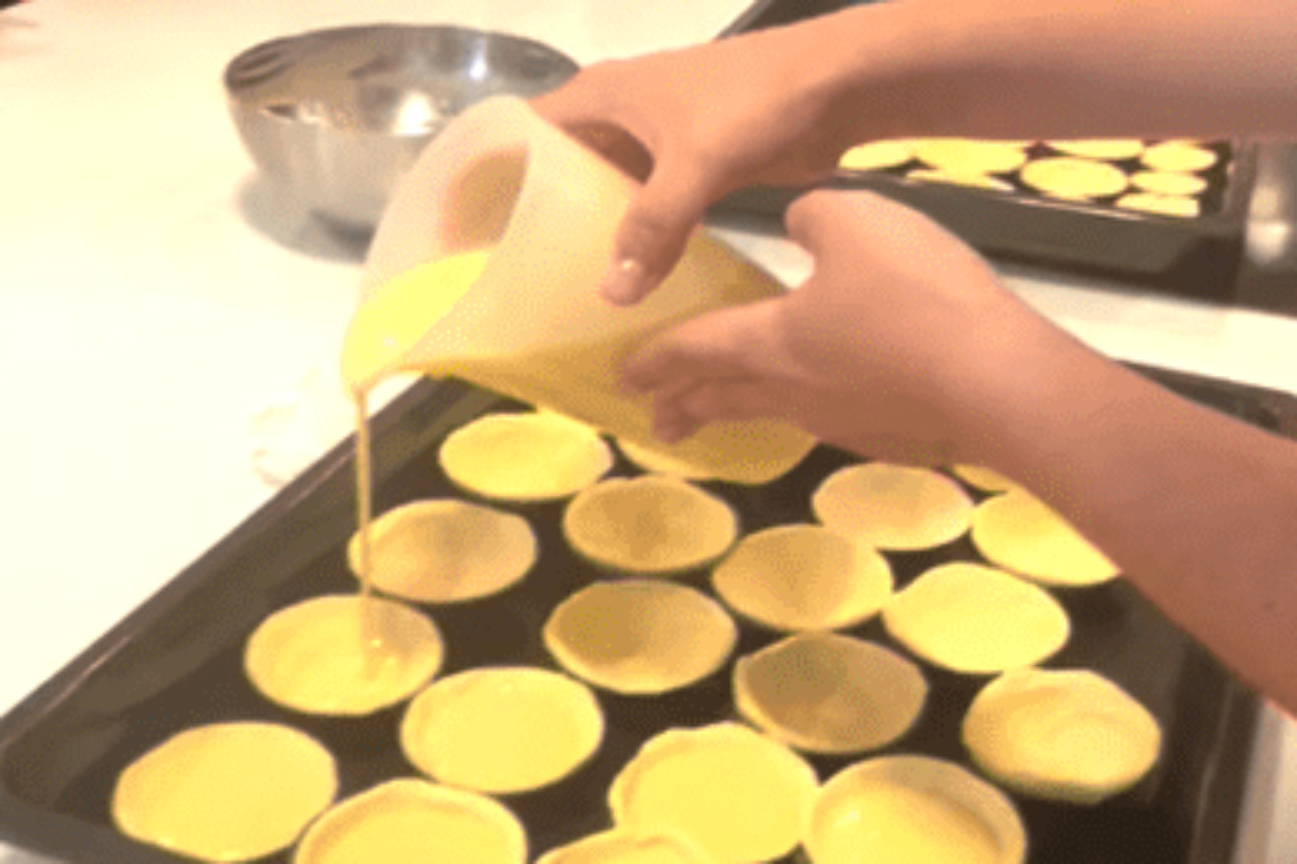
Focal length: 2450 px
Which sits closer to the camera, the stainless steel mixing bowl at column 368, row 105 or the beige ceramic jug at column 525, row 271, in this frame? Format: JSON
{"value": "beige ceramic jug"}
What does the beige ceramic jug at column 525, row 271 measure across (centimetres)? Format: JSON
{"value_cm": 9.3}
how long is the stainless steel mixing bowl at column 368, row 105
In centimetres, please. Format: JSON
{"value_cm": 17.3}
